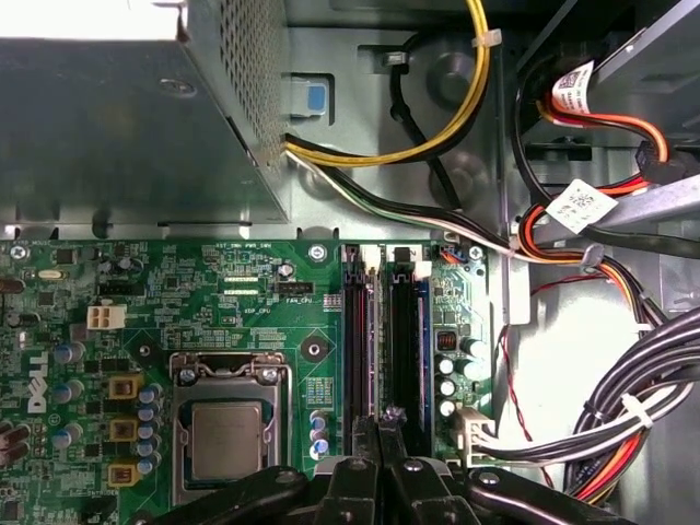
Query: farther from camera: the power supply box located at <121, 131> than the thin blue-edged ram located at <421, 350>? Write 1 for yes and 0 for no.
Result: 0
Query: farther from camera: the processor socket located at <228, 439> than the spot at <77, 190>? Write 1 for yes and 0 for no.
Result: 1
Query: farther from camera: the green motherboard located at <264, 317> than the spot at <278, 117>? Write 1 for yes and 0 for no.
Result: 1
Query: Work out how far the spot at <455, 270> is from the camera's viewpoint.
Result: Approx. 20.1 cm.
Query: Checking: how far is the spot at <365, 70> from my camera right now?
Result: Approx. 21.6 cm.
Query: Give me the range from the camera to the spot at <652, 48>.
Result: Approx. 12.6 cm.
